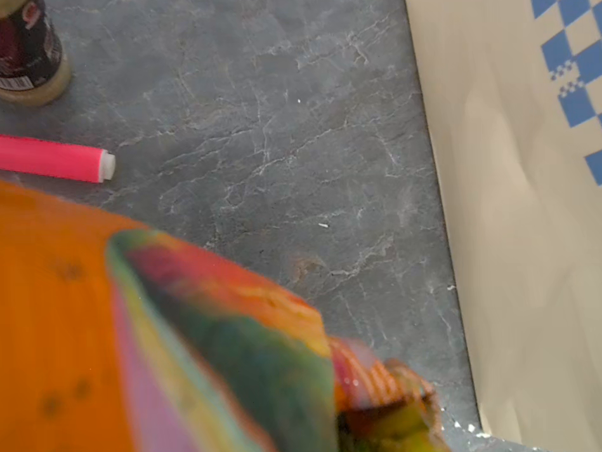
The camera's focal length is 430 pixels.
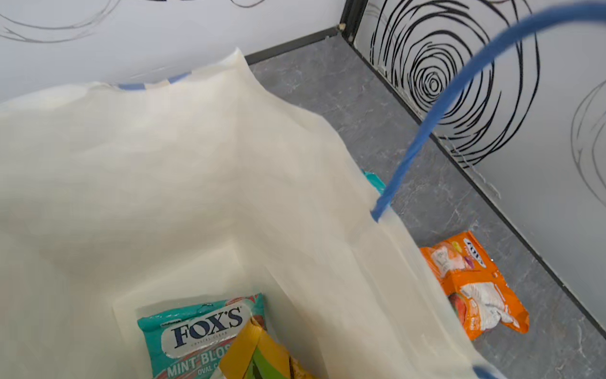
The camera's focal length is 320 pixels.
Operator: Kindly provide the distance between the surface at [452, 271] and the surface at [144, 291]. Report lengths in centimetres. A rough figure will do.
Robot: Roughly 37 cm
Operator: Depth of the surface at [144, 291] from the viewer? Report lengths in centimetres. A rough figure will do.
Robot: Roughly 34 cm
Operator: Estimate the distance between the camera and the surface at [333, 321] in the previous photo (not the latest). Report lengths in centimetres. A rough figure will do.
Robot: Roughly 23 cm
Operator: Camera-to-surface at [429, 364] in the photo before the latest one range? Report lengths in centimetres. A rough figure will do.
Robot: Roughly 25 cm
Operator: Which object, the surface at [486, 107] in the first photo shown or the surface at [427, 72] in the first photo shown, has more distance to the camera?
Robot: The surface at [427, 72] in the first photo shown
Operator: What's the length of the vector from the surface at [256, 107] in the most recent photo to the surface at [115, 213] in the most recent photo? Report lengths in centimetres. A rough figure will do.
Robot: Roughly 13 cm
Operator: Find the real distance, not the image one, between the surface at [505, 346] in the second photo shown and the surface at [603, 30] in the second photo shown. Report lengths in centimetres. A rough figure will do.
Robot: Roughly 36 cm
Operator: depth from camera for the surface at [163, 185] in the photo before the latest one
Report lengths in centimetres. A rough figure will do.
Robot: Roughly 21 cm
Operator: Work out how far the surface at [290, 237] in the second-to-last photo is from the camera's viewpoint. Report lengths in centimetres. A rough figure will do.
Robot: Roughly 23 cm
